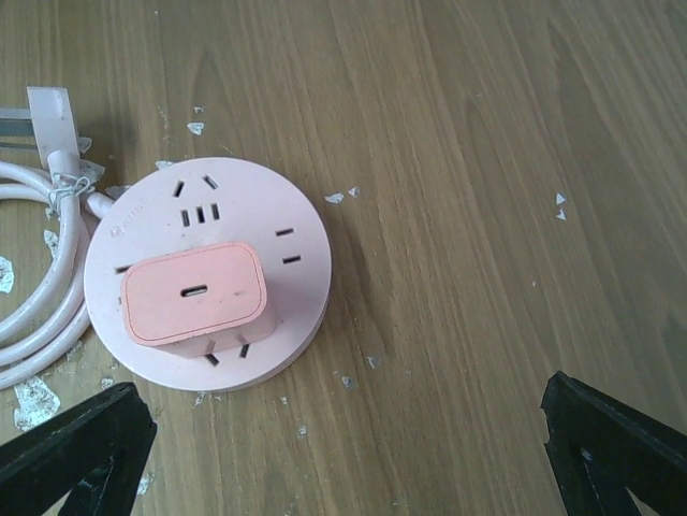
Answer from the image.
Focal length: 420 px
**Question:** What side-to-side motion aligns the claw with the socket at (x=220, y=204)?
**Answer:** 5.4 centimeters to the left

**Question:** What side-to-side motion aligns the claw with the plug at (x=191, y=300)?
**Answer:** 4.7 centimeters to the left

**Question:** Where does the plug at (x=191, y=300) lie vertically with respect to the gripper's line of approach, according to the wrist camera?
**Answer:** 0.5 centimeters up

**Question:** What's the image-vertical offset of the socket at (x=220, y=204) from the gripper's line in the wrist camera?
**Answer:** 1.3 centimeters up

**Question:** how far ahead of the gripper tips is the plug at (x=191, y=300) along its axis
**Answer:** 3.7 centimeters

